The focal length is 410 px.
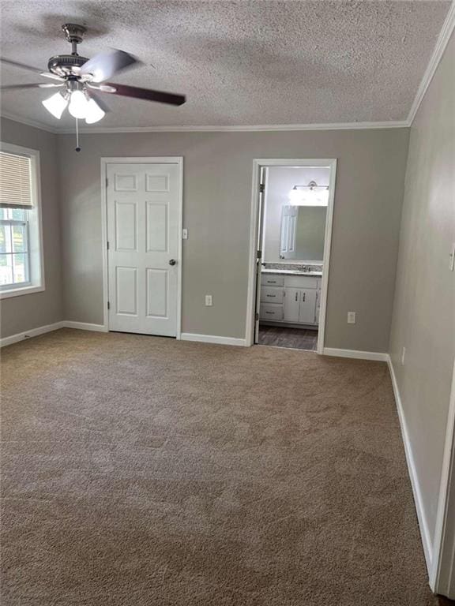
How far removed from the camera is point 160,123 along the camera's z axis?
4.30 m

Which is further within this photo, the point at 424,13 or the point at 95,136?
the point at 95,136

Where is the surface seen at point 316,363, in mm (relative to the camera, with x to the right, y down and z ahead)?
(901, 613, 4113)

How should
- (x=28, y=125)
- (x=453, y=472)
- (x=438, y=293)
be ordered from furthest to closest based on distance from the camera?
(x=28, y=125)
(x=438, y=293)
(x=453, y=472)

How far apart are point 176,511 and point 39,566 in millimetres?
598

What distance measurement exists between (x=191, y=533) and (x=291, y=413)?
4.47 feet

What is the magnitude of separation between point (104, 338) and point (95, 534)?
3.18 meters

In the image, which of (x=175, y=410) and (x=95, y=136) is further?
(x=95, y=136)

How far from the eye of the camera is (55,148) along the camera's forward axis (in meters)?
4.86

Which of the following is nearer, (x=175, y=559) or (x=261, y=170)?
(x=175, y=559)

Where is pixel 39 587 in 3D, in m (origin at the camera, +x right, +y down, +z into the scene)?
(-0.70, 1.06, 1.51)

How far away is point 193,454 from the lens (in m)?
2.41

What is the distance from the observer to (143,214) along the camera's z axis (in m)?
4.74

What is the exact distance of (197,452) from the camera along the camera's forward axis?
2.43m

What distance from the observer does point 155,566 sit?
5.29ft

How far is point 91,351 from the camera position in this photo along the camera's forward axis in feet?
14.1

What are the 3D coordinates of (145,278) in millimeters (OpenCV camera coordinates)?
(-980, -298, 4859)

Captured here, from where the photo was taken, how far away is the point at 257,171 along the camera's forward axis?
433cm

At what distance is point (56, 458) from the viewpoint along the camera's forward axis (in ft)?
7.65

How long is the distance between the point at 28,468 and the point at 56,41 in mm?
2485

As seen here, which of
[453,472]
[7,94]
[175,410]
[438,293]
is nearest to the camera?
[453,472]

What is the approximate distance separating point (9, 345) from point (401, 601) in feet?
13.7

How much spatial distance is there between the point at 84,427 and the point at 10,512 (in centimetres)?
83
